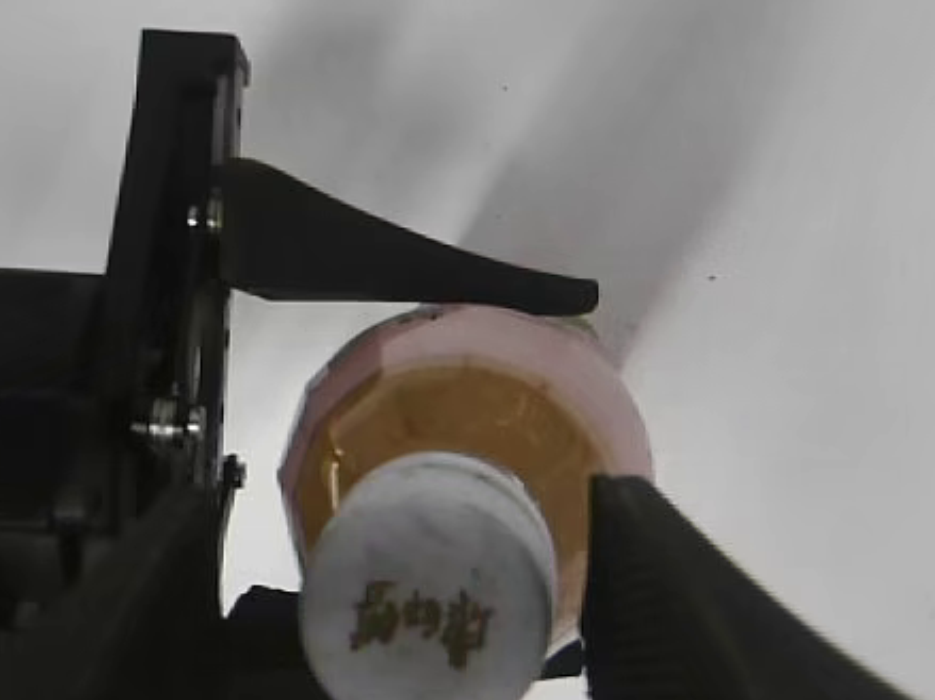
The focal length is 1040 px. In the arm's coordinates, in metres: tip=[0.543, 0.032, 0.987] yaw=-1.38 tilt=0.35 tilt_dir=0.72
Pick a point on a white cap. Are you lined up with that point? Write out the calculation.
White cap: at (431, 573)
Spot straight below the gripper: (403, 561)
Error right in the image ≈ 0.004 m
Error up in the image ≈ 0.000 m
Image right, in the arm's axes = (cos(yaw), sin(yaw)) = (cos(-1.38), sin(-1.38)) = (0.190, -0.982)
Image up, in the arm's axes = (-sin(yaw), cos(yaw)) = (0.982, 0.190)
Move = error right * image right + error up * image up = 0.004 * (0.190, -0.982) + 0.000 * (0.982, 0.190) = (0.001, -0.004) m
Goal = tip + move = (0.543, 0.032) + (0.001, -0.004) = (0.544, 0.028) m
Distance to move = sqrt(0.001^2 + (-0.004)^2) = 0.004 m
Lined up (within 0.02 m)? 0.004 < 0.02, so yes
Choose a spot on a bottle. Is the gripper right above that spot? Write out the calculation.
Bottle: at (454, 435)
Spot straight below the gripper: (403, 561)
Error right in the image ≈ 0.002 m
Error up in the image ≈ 0.008 m
Image right, in the arm's axes = (cos(yaw), sin(yaw)) = (cos(-1.38), sin(-1.38)) = (0.190, -0.982)
Image up, in the arm's axes = (-sin(yaw), cos(yaw)) = (0.982, 0.190)
Move = error right * image right + error up * image up = 0.002 * (0.190, -0.982) + 0.008 * (0.982, 0.190) = (0.008, 0.000) m
Goal = tip + move = (0.543, 0.032) + (0.008, 0.000) = (0.551, 0.032) m
Distance to move = sqrt(0.008^2 + 0.000^2) = 0.008 m
Lined up (within 0.02 m)? 0.008 < 0.02, so yes
